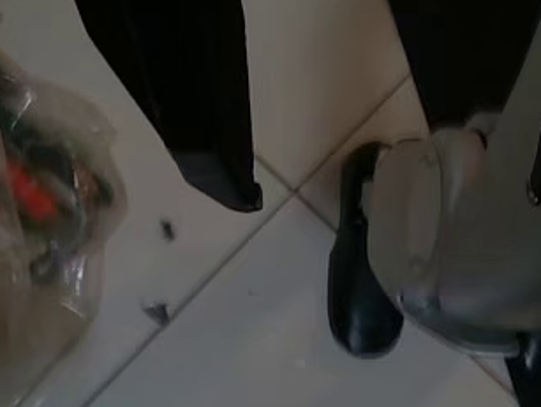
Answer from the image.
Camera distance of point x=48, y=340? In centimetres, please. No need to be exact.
Looks like 56 centimetres.
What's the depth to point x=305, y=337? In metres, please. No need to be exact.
That's 0.60 metres.
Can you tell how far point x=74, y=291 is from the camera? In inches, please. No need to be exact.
It's 23 inches away.
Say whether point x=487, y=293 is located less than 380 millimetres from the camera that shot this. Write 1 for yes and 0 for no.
1
